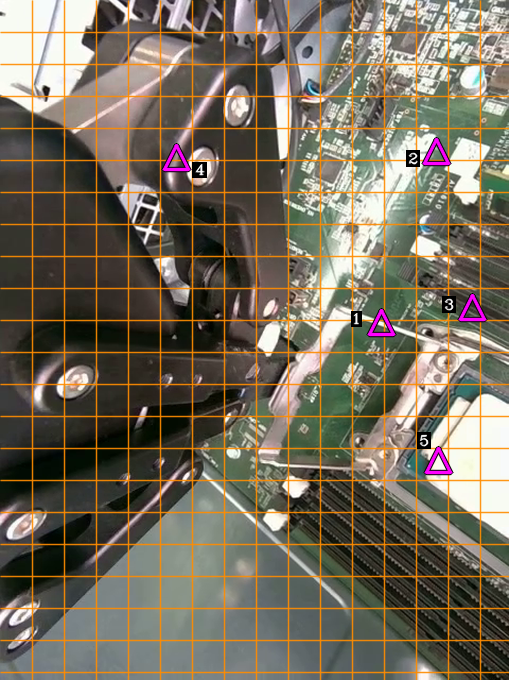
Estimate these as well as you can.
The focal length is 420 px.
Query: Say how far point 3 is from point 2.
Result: The direct distance between point 3 and point 2 works out to 64 millimeters.
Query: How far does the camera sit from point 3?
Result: The camera is separated from point 3 by 161 millimeters.
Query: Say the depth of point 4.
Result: Along the camera's viewing axis, point 4 is 64 millimeters out.
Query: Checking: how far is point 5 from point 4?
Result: In the real scene, point 5 and point 4 are separated by 149 millimeters, point to point.
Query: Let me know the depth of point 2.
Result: The camera depth at point 2 is 167 millimeters.
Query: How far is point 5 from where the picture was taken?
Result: Looking through the camera, point 5 is about 162 millimeters away.
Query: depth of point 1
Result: Measured from the camera, point 1 is 175 millimeters away.
